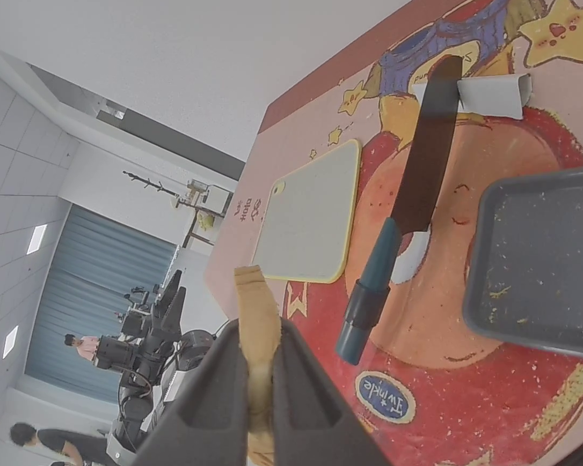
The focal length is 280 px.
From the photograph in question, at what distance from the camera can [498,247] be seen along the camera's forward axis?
0.179 m

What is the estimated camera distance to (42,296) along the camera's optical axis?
176.14 inches

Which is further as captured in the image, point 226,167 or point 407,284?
point 226,167

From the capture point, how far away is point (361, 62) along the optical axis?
419 millimetres

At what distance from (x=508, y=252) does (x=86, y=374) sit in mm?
7252

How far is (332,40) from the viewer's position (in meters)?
0.482

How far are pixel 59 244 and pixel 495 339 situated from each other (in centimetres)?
648.8

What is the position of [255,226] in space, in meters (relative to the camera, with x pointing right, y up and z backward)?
(-0.077, 0.014, -0.600)

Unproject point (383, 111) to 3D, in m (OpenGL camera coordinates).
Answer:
(0.124, 0.156, -0.339)

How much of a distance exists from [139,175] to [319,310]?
494.4cm

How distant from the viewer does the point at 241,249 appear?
2.020 ft

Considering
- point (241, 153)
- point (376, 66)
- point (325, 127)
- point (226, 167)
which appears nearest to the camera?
point (376, 66)

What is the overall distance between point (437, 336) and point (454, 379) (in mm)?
36

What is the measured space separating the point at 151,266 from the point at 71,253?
168.3cm

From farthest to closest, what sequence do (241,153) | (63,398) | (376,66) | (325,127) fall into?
(63,398) → (241,153) → (325,127) → (376,66)

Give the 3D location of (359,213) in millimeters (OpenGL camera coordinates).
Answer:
(80, 21, -329)

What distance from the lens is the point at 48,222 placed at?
3825mm

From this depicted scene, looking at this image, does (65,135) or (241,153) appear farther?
(65,135)

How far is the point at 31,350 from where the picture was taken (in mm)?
4355

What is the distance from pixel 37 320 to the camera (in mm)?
4427

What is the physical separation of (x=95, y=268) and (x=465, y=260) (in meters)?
6.322

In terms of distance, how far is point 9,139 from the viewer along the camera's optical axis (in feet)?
6.802

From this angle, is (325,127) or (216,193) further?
(216,193)
